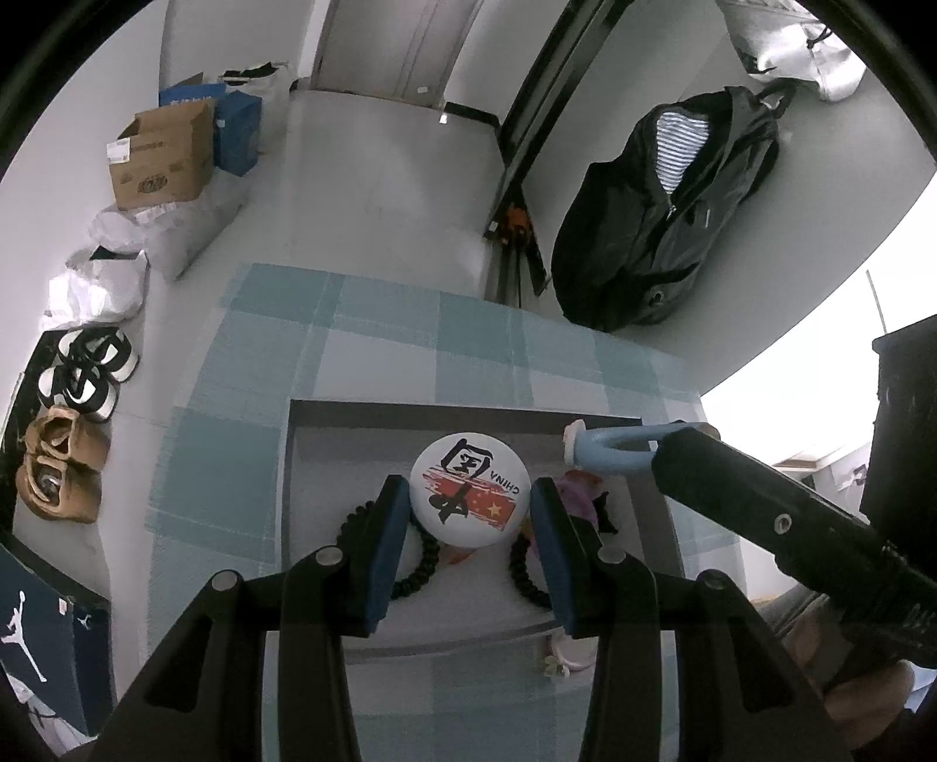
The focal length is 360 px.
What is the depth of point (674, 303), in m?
0.464
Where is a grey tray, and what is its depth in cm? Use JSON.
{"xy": [328, 434], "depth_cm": 15.1}
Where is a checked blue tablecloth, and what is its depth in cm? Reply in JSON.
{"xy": [375, 329], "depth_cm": 23.0}
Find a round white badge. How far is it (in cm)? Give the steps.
Pixel: (470, 491)
Opposite edges: (450, 434), (489, 546)
Span in pixels = √((489 - 450)² + (546 - 434)²) = 119 px
True span ≈ 4.1 cm
Distance = focal length × true span / span in pixels = 360 × 4.1 / 119 = 12.4 cm
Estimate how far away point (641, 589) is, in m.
0.063
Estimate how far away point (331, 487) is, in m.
0.168
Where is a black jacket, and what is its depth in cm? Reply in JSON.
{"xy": [668, 217], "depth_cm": 37.4}
